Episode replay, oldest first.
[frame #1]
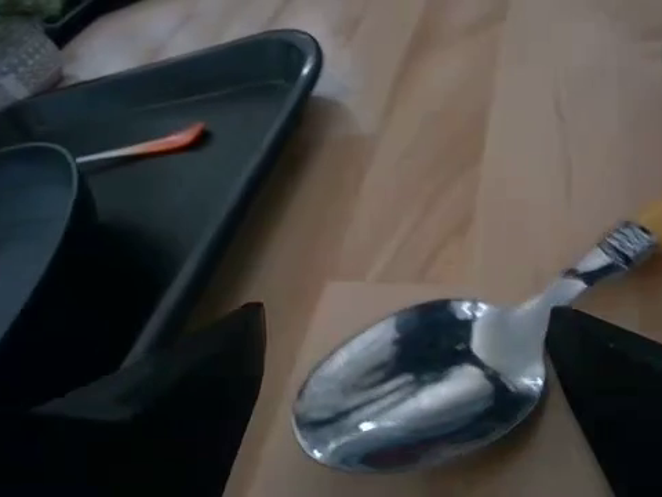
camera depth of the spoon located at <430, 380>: 0.112 metres
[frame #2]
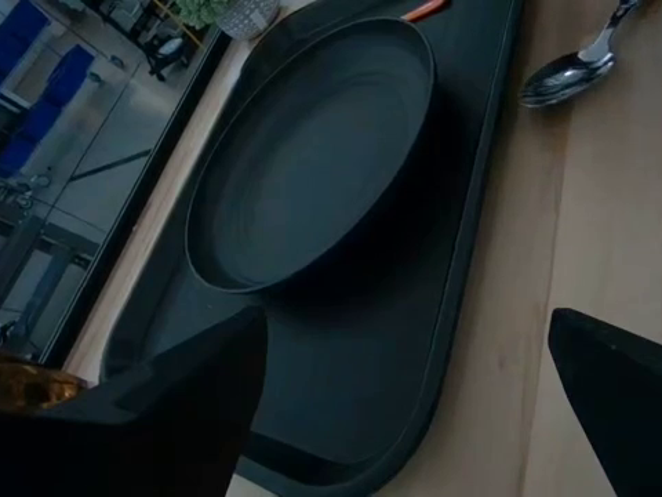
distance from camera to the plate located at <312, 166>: 0.388 metres
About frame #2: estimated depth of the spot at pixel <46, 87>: 5.252 metres
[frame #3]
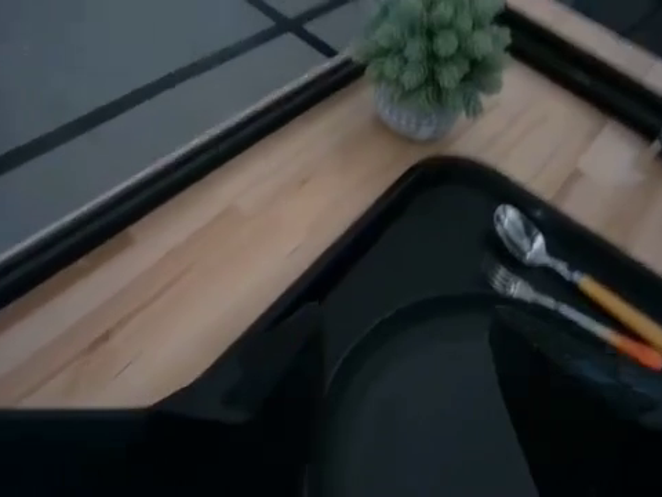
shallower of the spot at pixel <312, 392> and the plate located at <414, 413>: the spot at pixel <312, 392>
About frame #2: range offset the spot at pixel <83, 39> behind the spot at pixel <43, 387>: 4.799 metres
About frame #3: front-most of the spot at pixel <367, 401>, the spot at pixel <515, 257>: the spot at pixel <367, 401>
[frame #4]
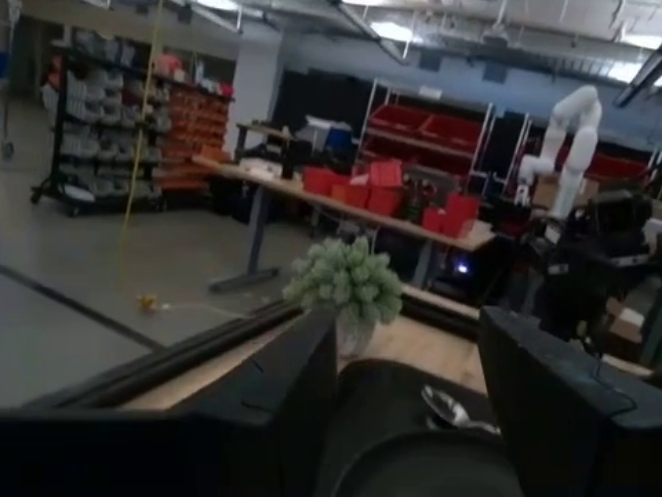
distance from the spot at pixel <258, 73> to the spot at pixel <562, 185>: 4.253 metres
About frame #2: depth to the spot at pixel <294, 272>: 0.290 metres
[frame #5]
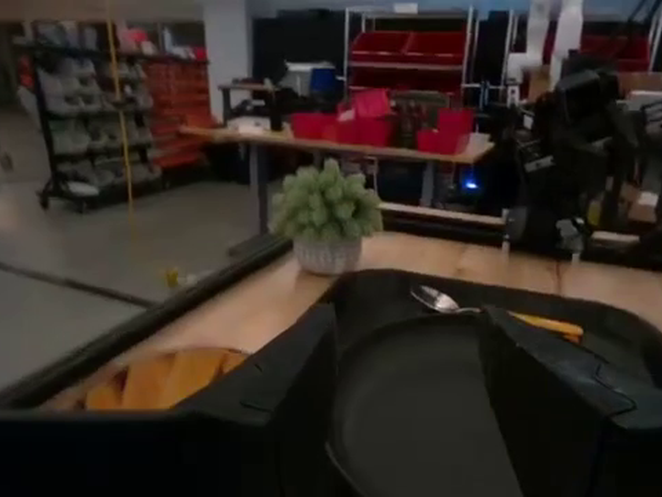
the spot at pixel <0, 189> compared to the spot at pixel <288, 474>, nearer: the spot at pixel <288, 474>
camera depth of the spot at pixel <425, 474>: 0.298 metres
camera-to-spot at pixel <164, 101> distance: 4.841 metres
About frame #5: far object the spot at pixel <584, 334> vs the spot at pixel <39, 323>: the spot at pixel <39, 323>
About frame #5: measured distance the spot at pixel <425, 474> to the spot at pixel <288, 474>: 0.271 metres
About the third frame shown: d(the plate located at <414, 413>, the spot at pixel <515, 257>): 0.175 metres
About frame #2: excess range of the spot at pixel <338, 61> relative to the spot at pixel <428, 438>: 0.206 metres
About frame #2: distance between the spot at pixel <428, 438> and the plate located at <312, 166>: 0.242 metres
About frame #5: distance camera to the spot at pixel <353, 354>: 0.397 metres
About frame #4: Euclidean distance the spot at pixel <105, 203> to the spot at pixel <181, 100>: 1.361 metres
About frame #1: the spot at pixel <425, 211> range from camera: 0.169 metres
